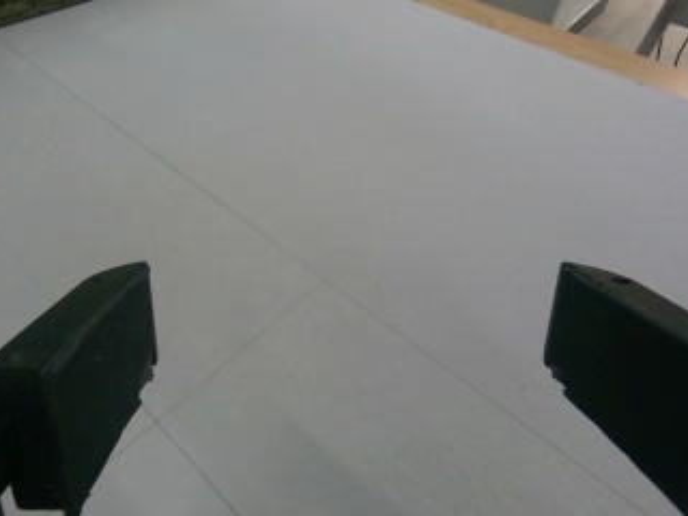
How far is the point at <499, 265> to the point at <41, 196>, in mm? 240
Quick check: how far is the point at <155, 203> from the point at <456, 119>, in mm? 201
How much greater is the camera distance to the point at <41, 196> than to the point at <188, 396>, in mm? 62
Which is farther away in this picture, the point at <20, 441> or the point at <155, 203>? point at <155, 203>
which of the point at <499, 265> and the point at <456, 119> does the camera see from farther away point at <456, 119>
